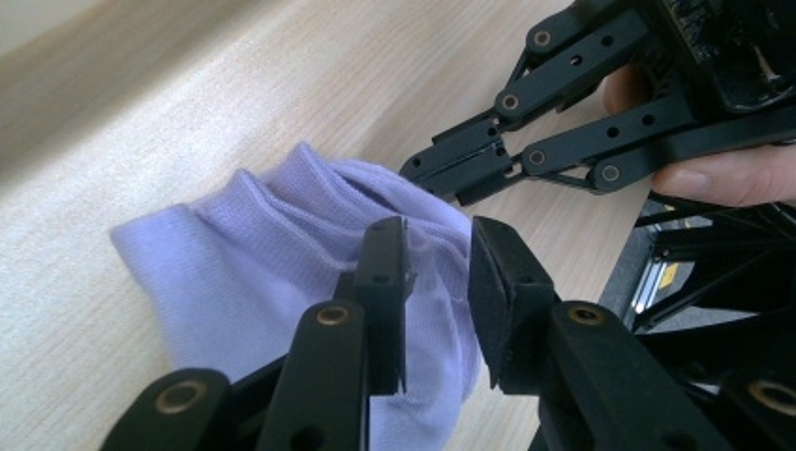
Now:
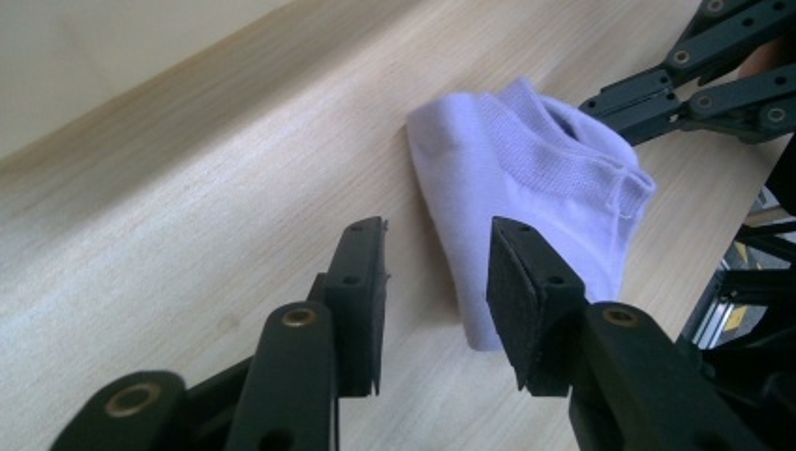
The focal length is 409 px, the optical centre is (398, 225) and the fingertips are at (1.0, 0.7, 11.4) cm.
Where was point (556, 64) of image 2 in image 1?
[390, 104]
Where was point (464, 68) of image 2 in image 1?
[271, 119]
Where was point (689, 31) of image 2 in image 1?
[520, 68]
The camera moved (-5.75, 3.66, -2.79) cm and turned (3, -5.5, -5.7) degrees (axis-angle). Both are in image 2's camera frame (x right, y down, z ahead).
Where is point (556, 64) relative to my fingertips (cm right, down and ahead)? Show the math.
In image 1: (390, 104)
Lens distortion: small
Without the rotation = (390, 104) rotated by (-3, 5.5, 5.7) degrees = (440, 128)
Disparity in x = 440 - 556 = -116 px
Pixels from centre = 440 - 398 = 42 px
Depth = (focal length * move right - pixels from centre * move ahead) / disparity = (409 * (-5.75) - 42 * (-2.79)) / (-116) = (-2351.75 - (-117.18)) / (-116) = -2234.57 / (-116) = 19.3 cm
Right of the camera = (x - centre x) * depth / focal length = (556 - 398) * 19.3 / 409 = 7.5 cm
Down from the camera = (y - centre y) * depth / focal length = (64 - 225) * 19.3 / 409 = -7.6 cm
From the fingertips = (right, down, depth) - fingertips = (7.5, -7.6, 19.3) - (1.0, 0.7, 11.4) = (6.5, -8.3, 7.9) cm
If I closed now, would that point be between the fingertips? no
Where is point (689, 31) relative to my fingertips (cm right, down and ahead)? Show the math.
In image 1: (520, 68)
Lens distortion: small
Without the rotation = (520, 68) rotated by (-3, 5.5, 5.7) degrees = (576, 102)
Disparity in x = 576 - 689 = -113 px
Pixels from centre = 576 - 398 = 178 px
Depth = (focal length * move right - pixels from centre * move ahead) / disparity = (409 * (-5.75) - 178 * (-2.79)) / (-113) = (-2351.75 - (-496.62)) / (-113) = -1855.13 / (-113) = 16.4 cm
Right of the camera ~ 11.8 cm
Down from the camera ~ -7.9 cm
From the fingertips = (right, down, depth) - fingertips = (11.8, -7.9, 16.4) - (1.0, 0.7, 11.4) = (10.8, -8.6, 5.0) cm
If I closed now, would that point be between the fingertips? no
